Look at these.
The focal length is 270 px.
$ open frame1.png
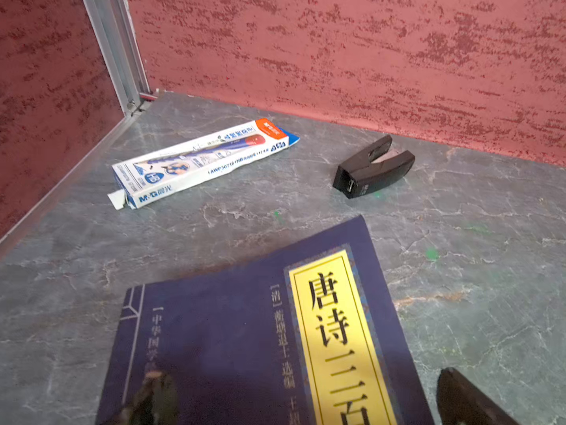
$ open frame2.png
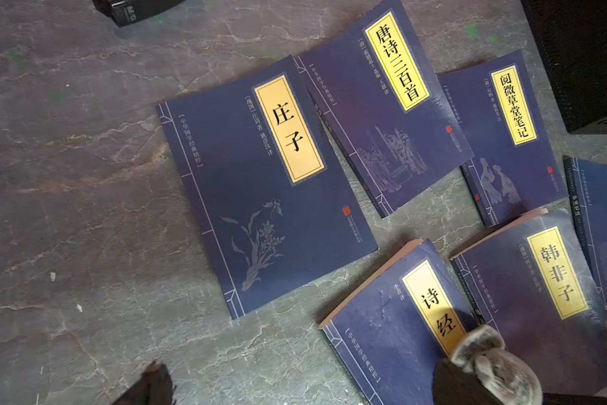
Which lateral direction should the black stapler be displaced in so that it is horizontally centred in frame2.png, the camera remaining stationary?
right

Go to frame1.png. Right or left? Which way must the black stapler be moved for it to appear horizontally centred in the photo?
left

